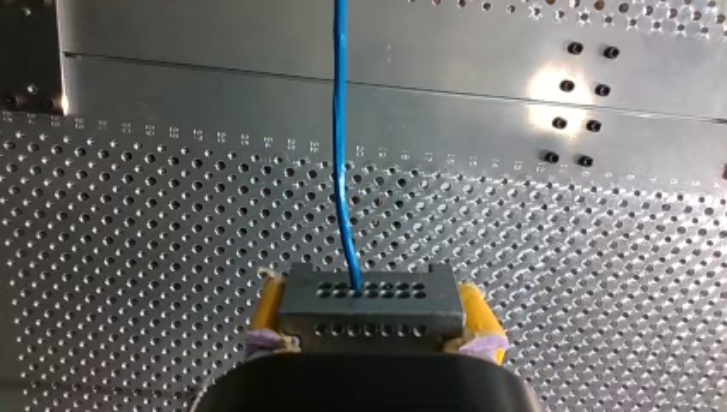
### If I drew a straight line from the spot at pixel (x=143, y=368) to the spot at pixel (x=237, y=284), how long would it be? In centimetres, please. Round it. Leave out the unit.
13

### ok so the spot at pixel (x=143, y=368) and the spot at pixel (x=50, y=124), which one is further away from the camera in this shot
spot at pixel (x=143, y=368)

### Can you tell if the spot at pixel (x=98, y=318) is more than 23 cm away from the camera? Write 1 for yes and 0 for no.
1

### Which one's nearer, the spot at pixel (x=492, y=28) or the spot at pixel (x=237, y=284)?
spot at pixel (x=492, y=28)

